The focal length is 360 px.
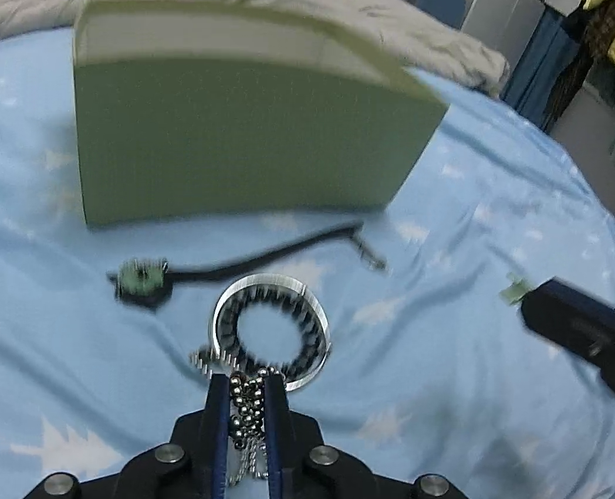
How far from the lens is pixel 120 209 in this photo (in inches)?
7.34

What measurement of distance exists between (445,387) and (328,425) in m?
0.079

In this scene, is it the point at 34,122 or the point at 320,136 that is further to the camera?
the point at 34,122

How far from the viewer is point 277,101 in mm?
183

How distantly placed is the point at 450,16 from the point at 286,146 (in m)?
1.915

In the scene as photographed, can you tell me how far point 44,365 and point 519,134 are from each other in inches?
39.34

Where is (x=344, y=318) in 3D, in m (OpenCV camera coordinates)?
(0.022, 0.039, 0.203)

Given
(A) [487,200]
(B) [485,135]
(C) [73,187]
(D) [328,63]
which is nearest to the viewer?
(C) [73,187]

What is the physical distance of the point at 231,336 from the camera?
0.173 meters

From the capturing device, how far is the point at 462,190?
1.279 ft

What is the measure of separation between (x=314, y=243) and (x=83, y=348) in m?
0.155

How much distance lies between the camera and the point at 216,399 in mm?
98

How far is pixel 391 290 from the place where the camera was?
23.4cm

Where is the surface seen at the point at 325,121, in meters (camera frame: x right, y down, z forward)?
(0.013, -0.077, 0.207)

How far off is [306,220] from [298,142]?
0.204 feet

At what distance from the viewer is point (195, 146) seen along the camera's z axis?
18.2cm

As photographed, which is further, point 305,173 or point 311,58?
point 311,58

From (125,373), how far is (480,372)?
21.0 cm

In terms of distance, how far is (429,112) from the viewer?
9.11 inches

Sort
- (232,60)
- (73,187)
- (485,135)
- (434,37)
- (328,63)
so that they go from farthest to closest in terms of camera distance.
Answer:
(434,37) → (485,135) → (328,63) → (73,187) → (232,60)

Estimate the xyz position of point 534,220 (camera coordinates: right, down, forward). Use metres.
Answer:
(0.322, -0.049, 0.436)

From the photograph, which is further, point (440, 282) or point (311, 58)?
point (311, 58)

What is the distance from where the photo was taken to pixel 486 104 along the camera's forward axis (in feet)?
2.754
